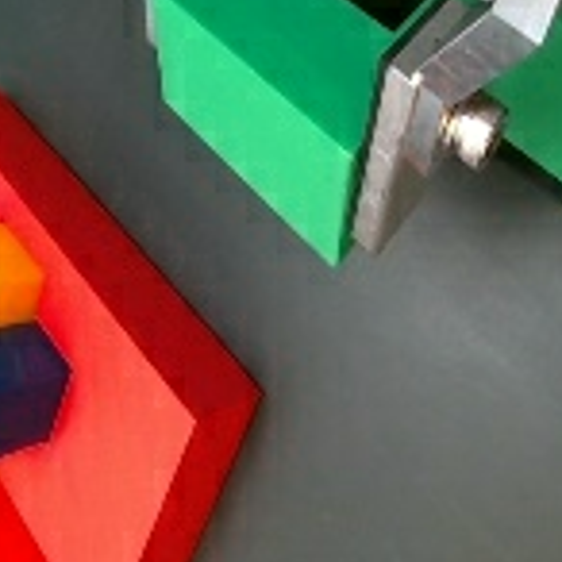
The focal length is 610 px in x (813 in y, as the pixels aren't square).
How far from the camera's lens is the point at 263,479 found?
0.927ft

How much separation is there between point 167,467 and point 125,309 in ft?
0.182

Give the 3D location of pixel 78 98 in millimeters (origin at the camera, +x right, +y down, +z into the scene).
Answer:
(-116, -79, 334)

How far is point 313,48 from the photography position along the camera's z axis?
0.463ft

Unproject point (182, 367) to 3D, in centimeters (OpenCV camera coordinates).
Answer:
(-4.2, 2.7, 25.6)

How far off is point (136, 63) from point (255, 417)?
0.498 feet

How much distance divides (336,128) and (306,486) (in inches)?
6.68

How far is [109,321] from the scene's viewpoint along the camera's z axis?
0.835 feet

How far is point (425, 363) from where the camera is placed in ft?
0.800

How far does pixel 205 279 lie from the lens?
29.4cm

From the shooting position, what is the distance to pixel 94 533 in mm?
263

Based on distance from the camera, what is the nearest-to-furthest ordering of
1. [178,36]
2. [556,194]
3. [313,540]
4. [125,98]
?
[178,36], [556,194], [313,540], [125,98]

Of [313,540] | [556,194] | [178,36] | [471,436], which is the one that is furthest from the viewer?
[313,540]

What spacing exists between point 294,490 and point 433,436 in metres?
0.067

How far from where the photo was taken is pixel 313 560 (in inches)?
10.69

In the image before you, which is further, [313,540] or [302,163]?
[313,540]

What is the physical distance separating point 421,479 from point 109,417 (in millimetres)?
130

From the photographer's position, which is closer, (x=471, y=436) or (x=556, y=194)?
(x=556, y=194)

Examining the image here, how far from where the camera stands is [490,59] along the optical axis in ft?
0.340

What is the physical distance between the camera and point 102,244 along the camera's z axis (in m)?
0.292

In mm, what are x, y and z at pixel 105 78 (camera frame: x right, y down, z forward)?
(-97, -84, 323)

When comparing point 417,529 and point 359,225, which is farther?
point 417,529

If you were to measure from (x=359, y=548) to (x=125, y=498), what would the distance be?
0.327 feet
